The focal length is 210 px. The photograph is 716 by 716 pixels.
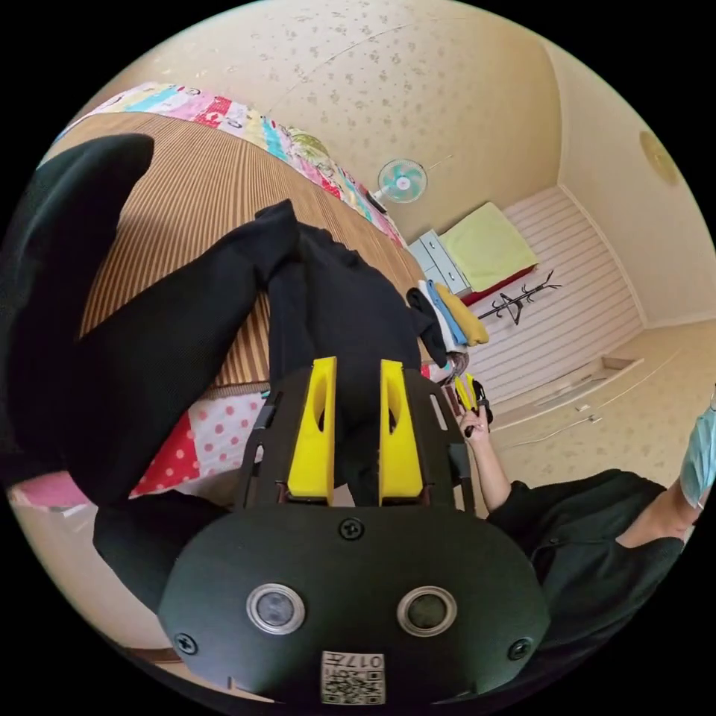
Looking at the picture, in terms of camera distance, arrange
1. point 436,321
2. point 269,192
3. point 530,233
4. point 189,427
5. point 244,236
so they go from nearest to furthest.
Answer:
point 189,427, point 244,236, point 269,192, point 436,321, point 530,233

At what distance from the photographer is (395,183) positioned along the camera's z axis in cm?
119.1

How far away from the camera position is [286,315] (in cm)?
25.7

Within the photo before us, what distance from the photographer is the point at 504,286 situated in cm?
205.5

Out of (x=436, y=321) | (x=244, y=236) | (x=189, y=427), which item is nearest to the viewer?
(x=189, y=427)

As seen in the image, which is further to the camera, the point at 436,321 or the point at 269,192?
the point at 436,321

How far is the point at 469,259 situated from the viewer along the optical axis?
2037mm

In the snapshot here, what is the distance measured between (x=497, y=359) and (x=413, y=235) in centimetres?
181.8

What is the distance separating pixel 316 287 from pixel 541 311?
2666mm

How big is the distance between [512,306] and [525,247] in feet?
2.294

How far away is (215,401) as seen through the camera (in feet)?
0.589

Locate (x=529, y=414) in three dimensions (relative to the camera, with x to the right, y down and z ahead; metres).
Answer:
(1.495, 0.430, 1.479)

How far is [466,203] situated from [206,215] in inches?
104.65

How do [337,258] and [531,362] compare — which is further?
[531,362]

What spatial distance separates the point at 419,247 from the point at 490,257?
0.831 metres

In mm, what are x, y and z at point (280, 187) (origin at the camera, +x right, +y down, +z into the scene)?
(-229, -499, 436)

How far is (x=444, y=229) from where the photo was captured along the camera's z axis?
85.96 inches

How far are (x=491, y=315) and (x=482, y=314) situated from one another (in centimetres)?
11.4

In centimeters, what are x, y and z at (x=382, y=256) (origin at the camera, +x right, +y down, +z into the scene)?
(9.1, -48.5, 85.5)

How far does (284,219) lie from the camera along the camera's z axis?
248 millimetres

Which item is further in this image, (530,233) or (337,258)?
(530,233)

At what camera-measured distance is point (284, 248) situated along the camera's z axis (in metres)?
0.261

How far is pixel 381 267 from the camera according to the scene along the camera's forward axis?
0.779 meters
